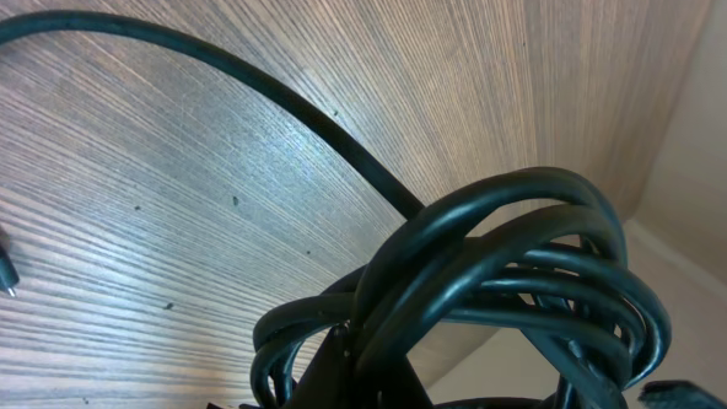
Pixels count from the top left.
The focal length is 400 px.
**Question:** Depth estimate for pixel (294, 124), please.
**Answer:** 23.0 cm

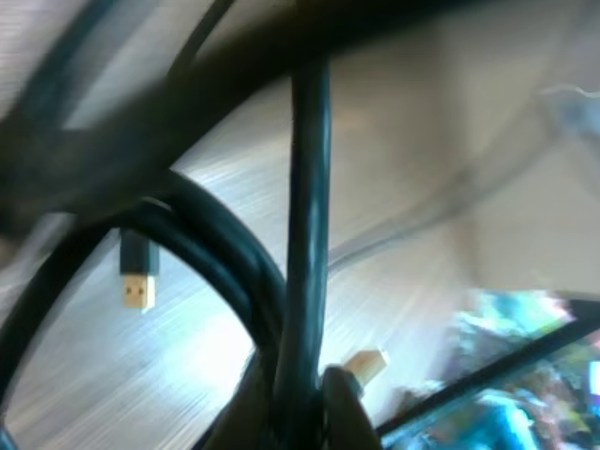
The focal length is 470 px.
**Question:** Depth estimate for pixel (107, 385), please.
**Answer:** 23.3 cm

